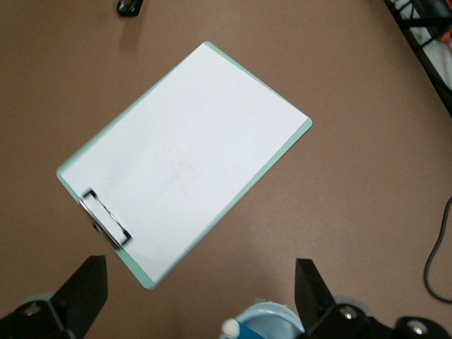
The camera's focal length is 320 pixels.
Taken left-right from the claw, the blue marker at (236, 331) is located 0.021m right.
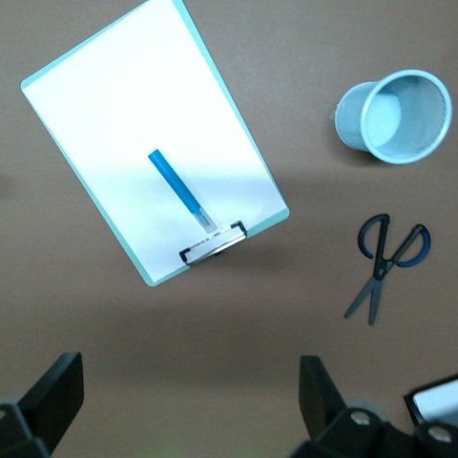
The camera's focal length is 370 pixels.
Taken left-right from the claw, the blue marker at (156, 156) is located 0.065m left.
